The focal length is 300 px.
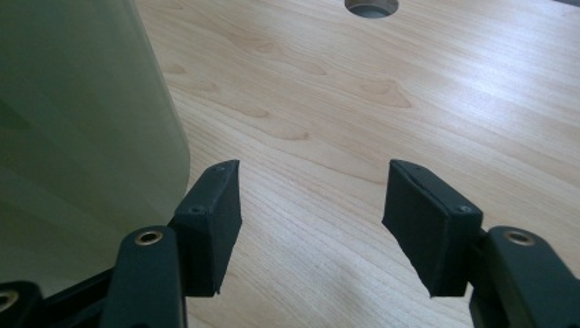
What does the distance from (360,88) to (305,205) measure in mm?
102

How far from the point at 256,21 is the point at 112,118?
0.648 ft

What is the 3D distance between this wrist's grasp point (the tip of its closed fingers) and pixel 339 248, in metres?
0.064

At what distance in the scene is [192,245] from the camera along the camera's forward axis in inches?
2.79

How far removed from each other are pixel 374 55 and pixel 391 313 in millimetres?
187

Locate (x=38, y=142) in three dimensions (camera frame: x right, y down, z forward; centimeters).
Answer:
(-7.2, -0.6, 8.5)

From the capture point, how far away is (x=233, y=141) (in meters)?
0.200

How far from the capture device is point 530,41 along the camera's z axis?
23.9 cm

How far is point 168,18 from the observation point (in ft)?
0.908

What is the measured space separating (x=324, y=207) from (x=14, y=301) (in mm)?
138

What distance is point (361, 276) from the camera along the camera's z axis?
0.151 metres

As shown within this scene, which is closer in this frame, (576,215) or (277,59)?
(576,215)

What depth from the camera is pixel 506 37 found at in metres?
0.243

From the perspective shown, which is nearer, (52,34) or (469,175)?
(52,34)

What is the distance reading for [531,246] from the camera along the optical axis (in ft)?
0.202

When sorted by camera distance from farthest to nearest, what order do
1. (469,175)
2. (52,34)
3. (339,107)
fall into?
1. (339,107)
2. (469,175)
3. (52,34)

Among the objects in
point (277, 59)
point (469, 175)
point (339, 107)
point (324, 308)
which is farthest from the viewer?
point (277, 59)

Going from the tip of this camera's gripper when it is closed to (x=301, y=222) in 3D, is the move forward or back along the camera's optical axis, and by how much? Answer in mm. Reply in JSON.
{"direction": "forward", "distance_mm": 55}

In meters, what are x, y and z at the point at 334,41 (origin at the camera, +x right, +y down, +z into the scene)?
(0.038, -0.102, 0.249)

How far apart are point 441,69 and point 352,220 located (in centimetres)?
14.5

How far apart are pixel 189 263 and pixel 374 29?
25.0 centimetres

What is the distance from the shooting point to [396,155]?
0.188m

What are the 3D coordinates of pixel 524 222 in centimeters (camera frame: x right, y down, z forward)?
(12.9, 3.2, 16.2)

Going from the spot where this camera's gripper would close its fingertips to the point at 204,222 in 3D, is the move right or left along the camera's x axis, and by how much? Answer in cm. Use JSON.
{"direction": "left", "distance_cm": 2.9}

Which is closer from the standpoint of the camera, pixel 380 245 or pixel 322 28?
pixel 380 245

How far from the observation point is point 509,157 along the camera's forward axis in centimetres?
18.3

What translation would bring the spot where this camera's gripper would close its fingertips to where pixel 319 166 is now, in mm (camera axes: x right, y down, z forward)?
(10, -5, 74)
